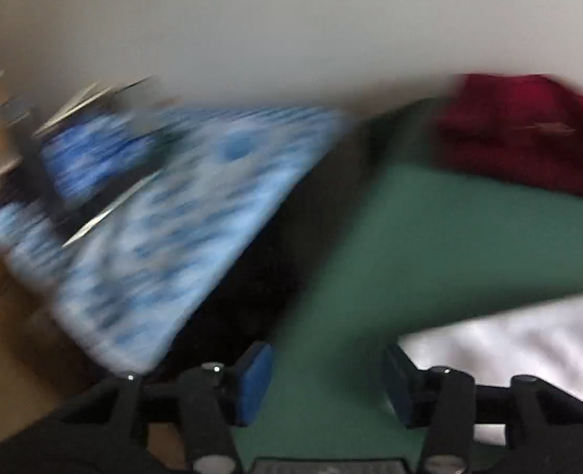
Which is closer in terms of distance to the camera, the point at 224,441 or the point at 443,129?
the point at 224,441

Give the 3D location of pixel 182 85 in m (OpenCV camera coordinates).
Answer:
(-0.225, -0.304, 0.729)

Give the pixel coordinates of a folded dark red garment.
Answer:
(551,142)

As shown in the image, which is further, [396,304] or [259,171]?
[259,171]

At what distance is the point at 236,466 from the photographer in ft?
0.195

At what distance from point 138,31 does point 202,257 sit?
1.877 ft

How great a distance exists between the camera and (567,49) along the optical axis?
380 mm

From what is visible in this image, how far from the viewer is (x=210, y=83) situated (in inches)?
27.59

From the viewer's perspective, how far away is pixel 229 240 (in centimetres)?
40.3

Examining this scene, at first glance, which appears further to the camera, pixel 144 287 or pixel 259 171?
pixel 259 171

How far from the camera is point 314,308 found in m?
0.293

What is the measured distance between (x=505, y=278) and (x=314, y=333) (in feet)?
0.507

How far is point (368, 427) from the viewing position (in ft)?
0.706

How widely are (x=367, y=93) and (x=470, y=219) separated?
13.26 inches

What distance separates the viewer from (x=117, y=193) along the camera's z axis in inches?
19.99

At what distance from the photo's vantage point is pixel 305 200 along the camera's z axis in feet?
2.494

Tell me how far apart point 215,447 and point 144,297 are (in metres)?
0.316

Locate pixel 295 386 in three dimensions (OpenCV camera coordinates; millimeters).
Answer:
(2, 99, 247)
